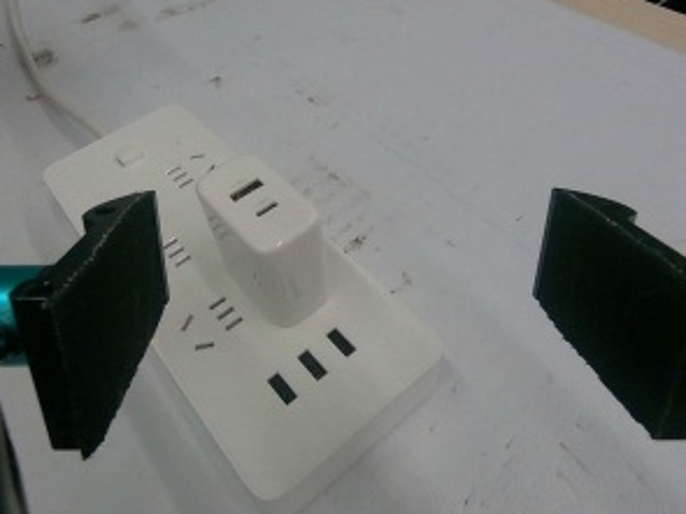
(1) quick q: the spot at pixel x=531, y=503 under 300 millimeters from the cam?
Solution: Yep
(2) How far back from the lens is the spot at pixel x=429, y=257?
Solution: 250 millimeters
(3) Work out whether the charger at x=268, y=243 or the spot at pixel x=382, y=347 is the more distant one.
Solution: The spot at pixel x=382, y=347
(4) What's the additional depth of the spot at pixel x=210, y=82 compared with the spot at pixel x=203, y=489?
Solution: 162 millimeters
